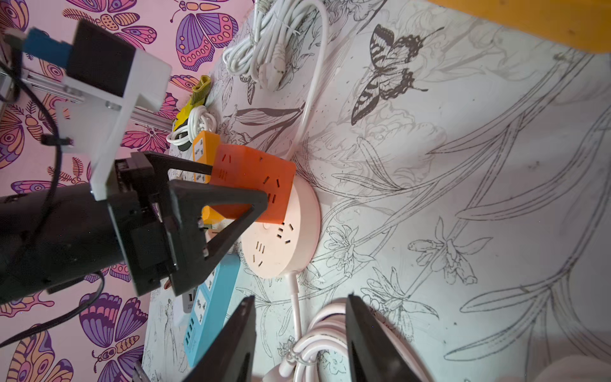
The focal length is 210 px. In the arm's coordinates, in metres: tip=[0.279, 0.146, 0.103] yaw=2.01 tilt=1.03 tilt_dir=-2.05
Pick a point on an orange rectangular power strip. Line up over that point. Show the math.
Orange rectangular power strip: at (245, 167)
Where the gripper would land: (392, 289)
Gap right in the image: about -0.075 m
Gap up in the image: about 0.086 m
Image right, in the arm's axes = (cos(yaw), sin(yaw)) = (cos(2.01), sin(2.01)) = (-0.425, 0.905)
Image up, in the arm's axes = (-sin(yaw), cos(yaw)) = (-0.905, -0.425)
Move = gap right * image right + gap up * image up = -0.075 * (-0.425, 0.905) + 0.086 * (-0.905, -0.425) = (-0.046, -0.104) m
New position = tip + move = (0.279, 0.146) + (-0.046, -0.104) = (0.233, 0.042) m
Distance to move = sqrt((-0.046)^2 + (-0.104)^2) = 0.114 m
Lined up to begin with (within 0.02 m)? 0.114 >= 0.02, so no
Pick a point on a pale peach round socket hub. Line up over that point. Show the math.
Pale peach round socket hub: at (278, 247)
Where the gripper would land: (392, 289)
Gap right in the image: about -0.098 m
Gap up in the image: about 0.029 m
Image right, in the arm's axes = (cos(yaw), sin(yaw)) = (cos(2.01), sin(2.01)) = (-0.425, 0.905)
Image up, in the arm's axes = (-sin(yaw), cos(yaw)) = (-0.905, -0.425)
Move = gap right * image right + gap up * image up = -0.098 * (-0.425, 0.905) + 0.029 * (-0.905, -0.425) = (0.015, -0.101) m
New position = tip + move = (0.279, 0.146) + (0.015, -0.101) = (0.294, 0.045) m
Distance to move = sqrt(0.015^2 + (-0.101)^2) = 0.102 m
Lined up to begin with (within 0.02 m)? 0.102 >= 0.02, so no
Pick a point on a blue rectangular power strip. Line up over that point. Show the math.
Blue rectangular power strip: at (211, 304)
Where the gripper would land: (392, 289)
Gap right in the image: about -0.250 m
Gap up in the image: about -0.041 m
Image right, in the arm's axes = (cos(yaw), sin(yaw)) = (cos(2.01), sin(2.01)) = (-0.425, 0.905)
Image up, in the arm's axes = (-sin(yaw), cos(yaw)) = (-0.905, -0.425)
Move = gap right * image right + gap up * image up = -0.250 * (-0.425, 0.905) + (-0.041) * (-0.905, -0.425) = (0.143, -0.209) m
New position = tip + move = (0.279, 0.146) + (0.143, -0.209) = (0.422, -0.063) m
Distance to move = sqrt(0.143^2 + (-0.209)^2) = 0.253 m
Lined up to begin with (within 0.02 m)? 0.253 >= 0.02, so no
